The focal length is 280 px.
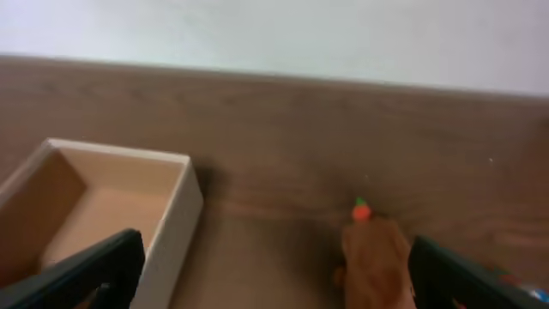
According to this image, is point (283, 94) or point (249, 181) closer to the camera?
point (249, 181)

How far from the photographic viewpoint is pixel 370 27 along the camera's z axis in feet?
1.66

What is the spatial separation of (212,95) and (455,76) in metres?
0.50

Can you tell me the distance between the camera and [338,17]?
50.1cm

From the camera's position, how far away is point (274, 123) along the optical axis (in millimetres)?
511

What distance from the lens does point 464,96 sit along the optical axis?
0.57m

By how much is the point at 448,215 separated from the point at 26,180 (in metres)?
0.54

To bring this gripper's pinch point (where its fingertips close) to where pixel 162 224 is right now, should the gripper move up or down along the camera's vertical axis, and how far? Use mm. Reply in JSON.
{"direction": "down", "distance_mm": 35}

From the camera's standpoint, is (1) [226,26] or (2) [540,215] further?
(1) [226,26]

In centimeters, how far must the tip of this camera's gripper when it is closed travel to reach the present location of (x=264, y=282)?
26.6

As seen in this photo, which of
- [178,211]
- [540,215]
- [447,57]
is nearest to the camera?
[178,211]

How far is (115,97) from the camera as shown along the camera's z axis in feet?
1.80

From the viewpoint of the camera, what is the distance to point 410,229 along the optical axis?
379 mm

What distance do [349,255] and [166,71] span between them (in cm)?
52.7

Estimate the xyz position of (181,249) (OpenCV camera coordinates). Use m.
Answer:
(-0.108, 0.114, 0.330)

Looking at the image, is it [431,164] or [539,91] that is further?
[539,91]

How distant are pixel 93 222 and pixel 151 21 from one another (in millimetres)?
393

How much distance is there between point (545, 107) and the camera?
55.5 cm

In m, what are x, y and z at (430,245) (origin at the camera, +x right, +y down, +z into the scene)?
(0.048, 0.028, 0.083)

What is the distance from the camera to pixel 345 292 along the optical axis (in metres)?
0.30

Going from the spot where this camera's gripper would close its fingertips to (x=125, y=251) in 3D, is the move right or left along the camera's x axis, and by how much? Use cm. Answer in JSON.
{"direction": "left", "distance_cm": 4.5}

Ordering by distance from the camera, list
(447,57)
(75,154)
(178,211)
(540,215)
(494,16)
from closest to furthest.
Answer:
1. (178,211)
2. (75,154)
3. (540,215)
4. (494,16)
5. (447,57)

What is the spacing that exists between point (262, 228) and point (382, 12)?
0.42 metres

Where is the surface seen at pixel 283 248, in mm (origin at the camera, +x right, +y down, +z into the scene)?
(15, 123, 360)

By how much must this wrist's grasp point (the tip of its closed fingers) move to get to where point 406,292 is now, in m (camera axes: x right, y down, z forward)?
(0.126, 0.095, 0.164)

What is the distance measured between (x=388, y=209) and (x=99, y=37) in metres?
0.65

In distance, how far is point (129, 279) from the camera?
0.290 feet
